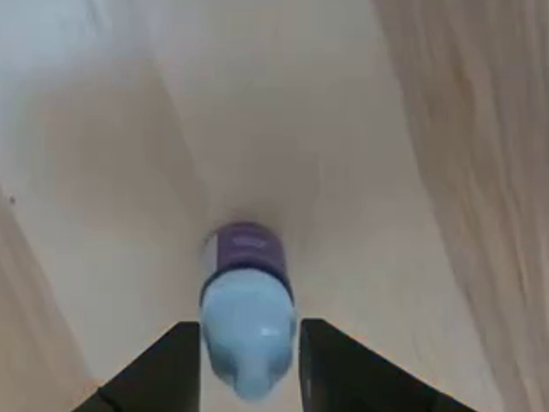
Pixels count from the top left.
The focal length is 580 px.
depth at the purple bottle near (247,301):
10.3 cm
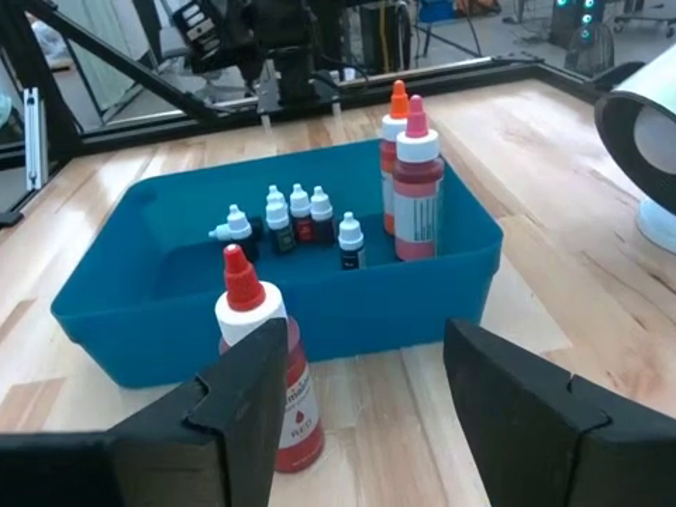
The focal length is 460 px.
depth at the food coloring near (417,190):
30.9 cm
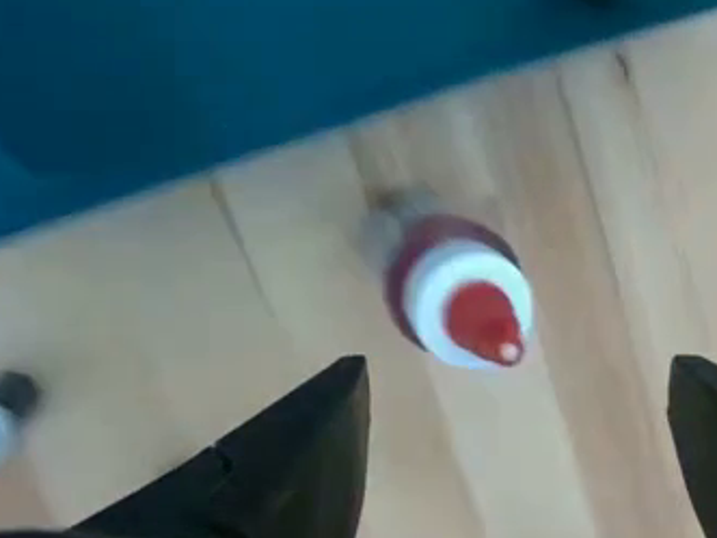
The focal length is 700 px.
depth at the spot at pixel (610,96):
24.4 cm
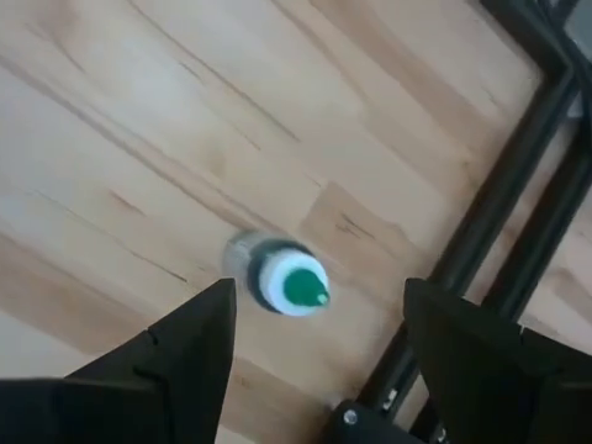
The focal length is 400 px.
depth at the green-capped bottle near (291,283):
19.3 cm
